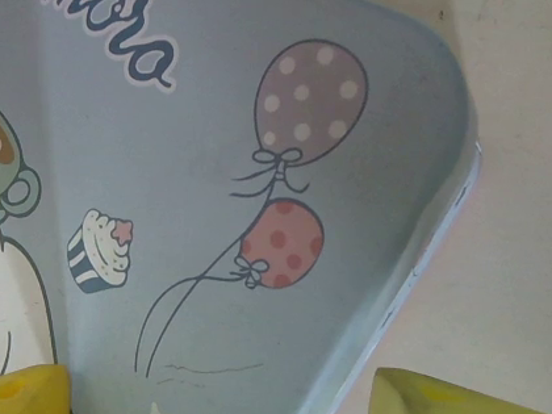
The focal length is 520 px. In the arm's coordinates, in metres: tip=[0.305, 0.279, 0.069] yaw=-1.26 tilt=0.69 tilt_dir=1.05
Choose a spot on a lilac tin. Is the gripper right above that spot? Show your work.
Lilac tin: pixel (193, 155)
Spot straight below the gripper: (224, 392)
Error right in the image ≈ 0.004 m
Error up in the image ≈ 0.041 m
Image right, in the arm's axes = (cos(yaw), sin(yaw)) = (cos(-1.26), sin(-1.26)) = (0.306, -0.952)
Image up, in the arm's axes = (-sin(yaw), cos(yaw)) = (0.952, 0.306)
Move = error right * image right + error up * image up = 0.004 * (0.306, -0.952) + 0.041 * (0.952, 0.306) = (0.040, 0.009) m
Goal = tip + move = (0.305, 0.279) + (0.040, 0.009) = (0.345, 0.288) m
Length of the move = sqrt(0.040^2 + 0.009^2) = 0.041 m
Lined up (within 0.02 m)? 0.041 >= 0.02, so no
